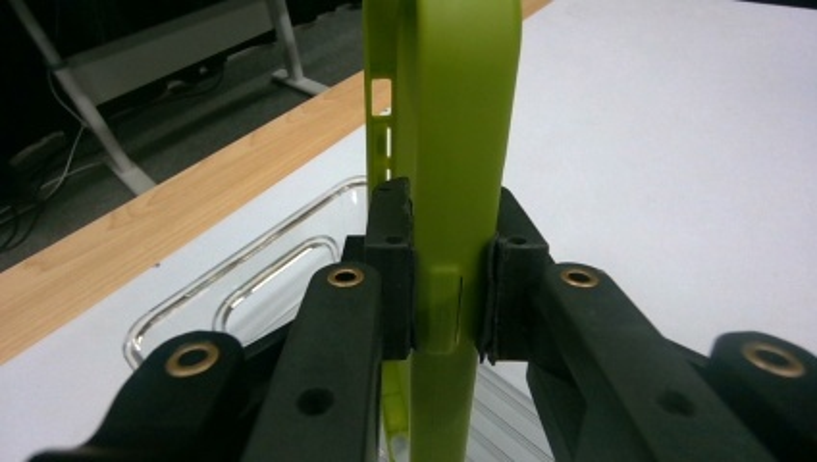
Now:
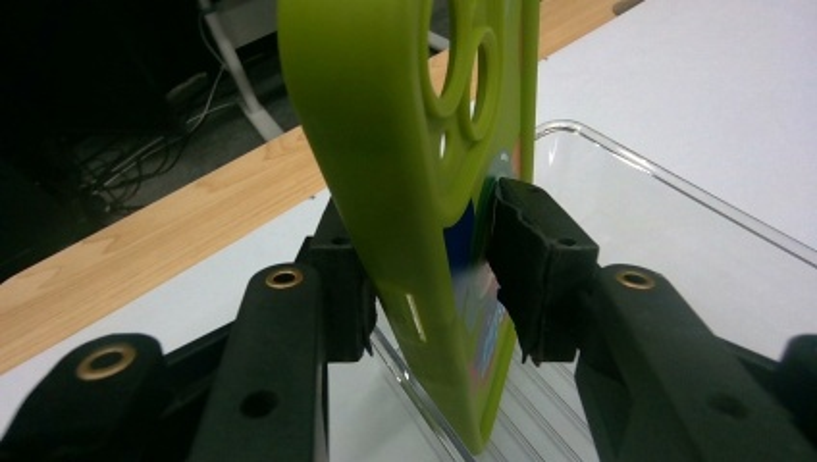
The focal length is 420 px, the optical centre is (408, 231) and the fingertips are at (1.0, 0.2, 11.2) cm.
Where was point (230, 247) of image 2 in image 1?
[61, 330]
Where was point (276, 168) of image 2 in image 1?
[122, 237]
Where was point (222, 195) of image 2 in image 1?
[57, 272]
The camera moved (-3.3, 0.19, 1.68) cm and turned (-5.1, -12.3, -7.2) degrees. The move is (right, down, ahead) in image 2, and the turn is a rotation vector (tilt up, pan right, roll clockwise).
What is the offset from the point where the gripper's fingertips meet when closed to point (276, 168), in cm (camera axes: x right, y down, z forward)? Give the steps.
Same point in image 1: (122, 237)
Lens distortion: small, but the parallax is too slight for a reliable depth
Estimated depth ≈ 30.2 cm
Right of the camera = (x - centre x) × depth / focal length = (276 - 408) × 30.2 / 420 = -9.5 cm
Down from the camera = (y - centre y) × depth / focal length = (168 - 231) × 30.2 / 420 = -4.5 cm
Offset = (right, down, depth) - fingertips = (-9.5, -4.5, 30.2) - (1.0, 0.2, 11.2) = (-10.5, -4.7, 19.0) cm
Between the fingers? no
